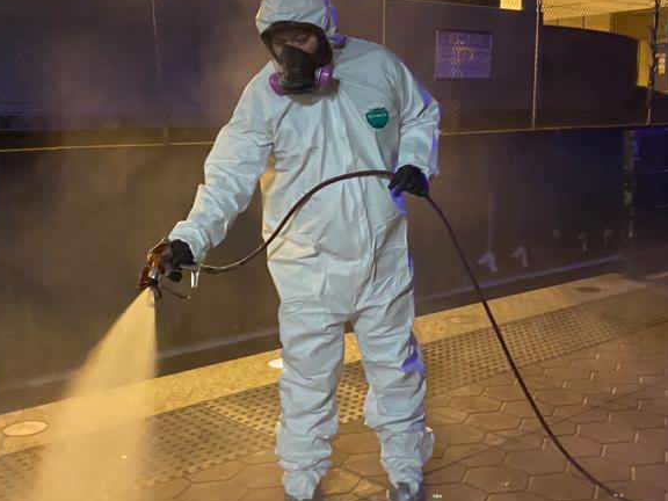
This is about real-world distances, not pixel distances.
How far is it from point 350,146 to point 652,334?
3.54 meters

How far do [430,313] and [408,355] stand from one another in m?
3.40

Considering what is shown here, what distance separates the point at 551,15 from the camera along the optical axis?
24.3 meters

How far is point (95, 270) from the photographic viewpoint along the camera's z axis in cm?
523

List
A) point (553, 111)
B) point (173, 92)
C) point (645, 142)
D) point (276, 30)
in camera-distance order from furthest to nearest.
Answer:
point (553, 111), point (645, 142), point (173, 92), point (276, 30)

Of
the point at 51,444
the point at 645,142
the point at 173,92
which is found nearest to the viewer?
the point at 51,444

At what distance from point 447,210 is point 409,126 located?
3.64 meters

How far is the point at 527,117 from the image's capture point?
9570mm

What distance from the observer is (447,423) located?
14.5 ft

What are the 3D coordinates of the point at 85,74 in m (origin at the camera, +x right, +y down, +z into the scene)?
(-1.79, -1.27, 6.24)

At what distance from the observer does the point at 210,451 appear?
418 cm

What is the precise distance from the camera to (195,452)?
417 centimetres

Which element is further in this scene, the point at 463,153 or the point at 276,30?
the point at 463,153

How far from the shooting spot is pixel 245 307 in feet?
19.5

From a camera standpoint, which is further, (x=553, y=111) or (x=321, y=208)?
(x=553, y=111)

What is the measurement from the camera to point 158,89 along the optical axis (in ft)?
20.0

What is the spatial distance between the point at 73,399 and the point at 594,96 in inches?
368

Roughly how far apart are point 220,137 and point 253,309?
2.67 meters

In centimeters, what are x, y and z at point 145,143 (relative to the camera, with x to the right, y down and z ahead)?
(-125, -71, 573)

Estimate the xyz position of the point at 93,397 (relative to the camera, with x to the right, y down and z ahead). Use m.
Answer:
(-1.41, 0.86, 5.14)

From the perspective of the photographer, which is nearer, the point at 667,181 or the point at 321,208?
the point at 321,208

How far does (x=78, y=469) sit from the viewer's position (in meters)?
4.02

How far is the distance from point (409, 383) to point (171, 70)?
3999 millimetres
